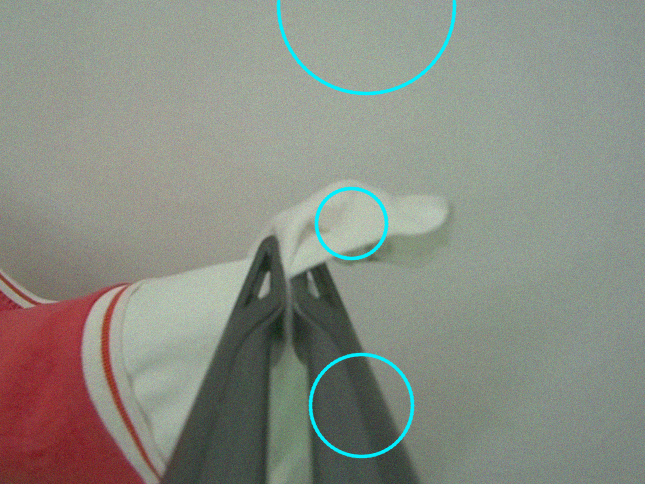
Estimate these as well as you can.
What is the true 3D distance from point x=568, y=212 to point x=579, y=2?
12.4 centimetres
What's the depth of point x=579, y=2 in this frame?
22.2 centimetres
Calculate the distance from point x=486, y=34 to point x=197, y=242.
23.5 centimetres
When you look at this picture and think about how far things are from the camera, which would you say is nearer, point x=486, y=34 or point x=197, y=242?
Point x=486, y=34
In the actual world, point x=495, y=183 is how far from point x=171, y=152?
21.7 centimetres
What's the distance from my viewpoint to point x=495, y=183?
26.0 centimetres
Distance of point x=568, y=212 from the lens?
26.7 centimetres
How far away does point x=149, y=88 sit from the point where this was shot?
24.6 centimetres
